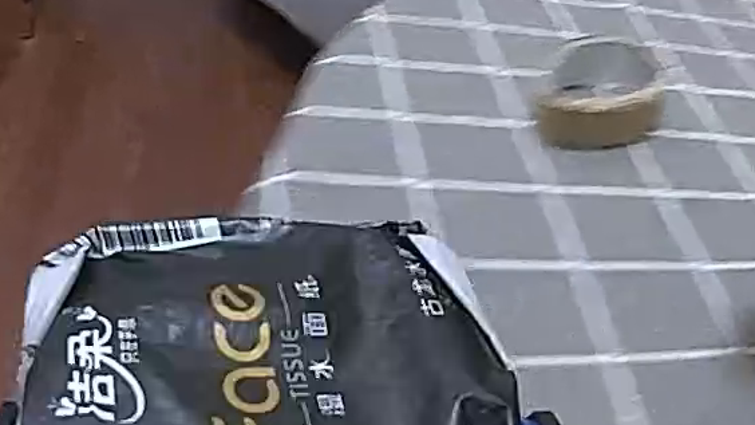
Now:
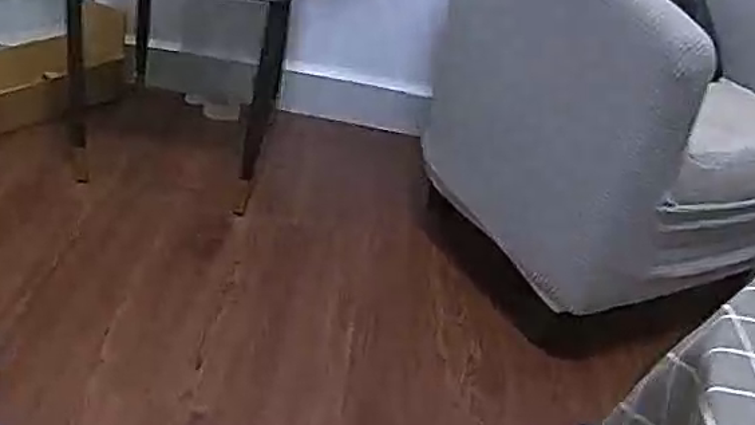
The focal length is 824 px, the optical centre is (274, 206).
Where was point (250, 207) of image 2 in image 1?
[38, 30]
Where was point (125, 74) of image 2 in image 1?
out of view
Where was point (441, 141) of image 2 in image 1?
out of view
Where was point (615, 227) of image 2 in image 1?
out of view
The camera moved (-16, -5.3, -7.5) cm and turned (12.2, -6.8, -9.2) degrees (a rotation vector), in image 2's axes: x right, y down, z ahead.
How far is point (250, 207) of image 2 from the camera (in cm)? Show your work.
In image 1: (38, 30)
Lens distortion: too large to triangulate
Depth by eye ~ 144.8 cm
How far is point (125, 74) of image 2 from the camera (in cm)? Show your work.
In image 1: out of view, so can't triangulate
Depth by eye ~ 176.6 cm
